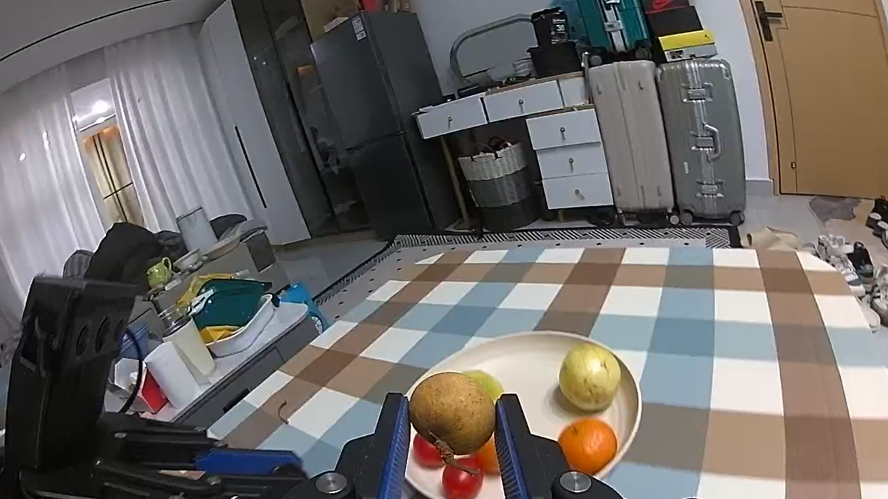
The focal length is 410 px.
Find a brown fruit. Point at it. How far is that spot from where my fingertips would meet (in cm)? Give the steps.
Where the fingertips would meet: pixel (453, 420), depth ≈ 12.9 cm
Brown fruit: pixel (451, 412), depth ≈ 11.4 cm
Ahead = object depth − fingertip depth = 11.4 − 12.9 = -1.5 cm
Right of the fingertips ≈ -0.1 cm
Down from the fingertips ≈ -0.7 cm
Distance = √(ahead² + right² + down²) = √((-1.5)² + (-0.1)² + (-0.7)²) = 1.7 cm
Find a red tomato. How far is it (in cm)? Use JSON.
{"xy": [462, 486], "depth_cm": 24.9}
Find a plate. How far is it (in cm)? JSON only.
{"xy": [524, 362], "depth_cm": 37.7}
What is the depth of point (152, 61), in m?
2.322
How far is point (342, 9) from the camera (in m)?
2.182
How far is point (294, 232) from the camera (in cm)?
330.8
